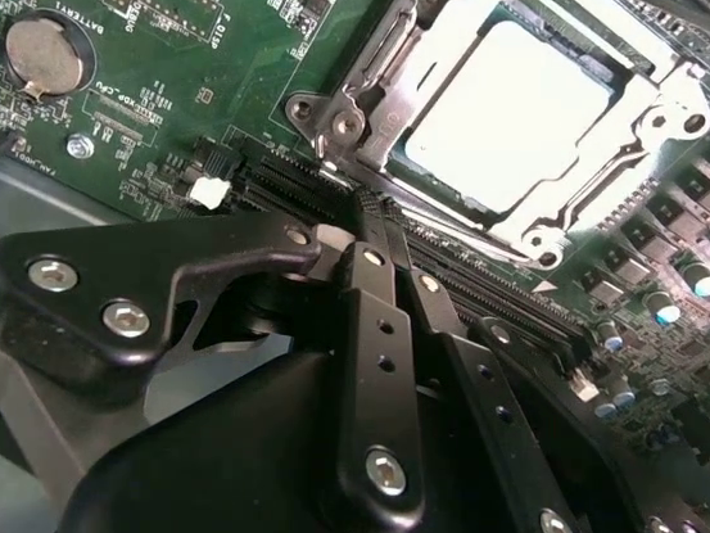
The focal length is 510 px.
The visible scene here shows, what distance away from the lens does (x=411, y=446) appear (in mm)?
69

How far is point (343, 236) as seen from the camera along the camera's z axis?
129mm

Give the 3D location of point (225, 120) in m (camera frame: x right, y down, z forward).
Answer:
(-0.038, -0.043, 0.145)

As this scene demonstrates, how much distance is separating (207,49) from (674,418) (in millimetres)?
227

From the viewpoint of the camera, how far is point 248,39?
0.132 metres

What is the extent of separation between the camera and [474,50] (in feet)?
0.412

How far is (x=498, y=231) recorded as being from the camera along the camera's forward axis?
15.9 cm

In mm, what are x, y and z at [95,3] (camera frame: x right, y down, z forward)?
(-68, -69, 127)

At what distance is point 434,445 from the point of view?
3.21 inches

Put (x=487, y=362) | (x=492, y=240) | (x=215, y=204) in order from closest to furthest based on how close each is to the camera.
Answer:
(x=487, y=362), (x=215, y=204), (x=492, y=240)

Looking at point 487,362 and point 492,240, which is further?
point 492,240

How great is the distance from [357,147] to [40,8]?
3.62 inches

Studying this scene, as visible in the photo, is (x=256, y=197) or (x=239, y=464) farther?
(x=256, y=197)

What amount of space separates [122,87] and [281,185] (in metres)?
0.053

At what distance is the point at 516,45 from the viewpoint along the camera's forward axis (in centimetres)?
12.5

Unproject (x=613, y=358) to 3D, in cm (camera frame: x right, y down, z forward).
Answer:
(9.9, 3.6, 20.1)

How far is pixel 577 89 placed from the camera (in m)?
0.131

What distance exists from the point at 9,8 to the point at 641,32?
164mm

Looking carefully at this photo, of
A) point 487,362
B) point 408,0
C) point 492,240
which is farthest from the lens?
point 492,240

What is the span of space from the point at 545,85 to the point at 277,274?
0.084 m

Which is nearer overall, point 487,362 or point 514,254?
point 487,362

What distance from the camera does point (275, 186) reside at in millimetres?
157

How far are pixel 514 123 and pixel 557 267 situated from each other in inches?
2.36
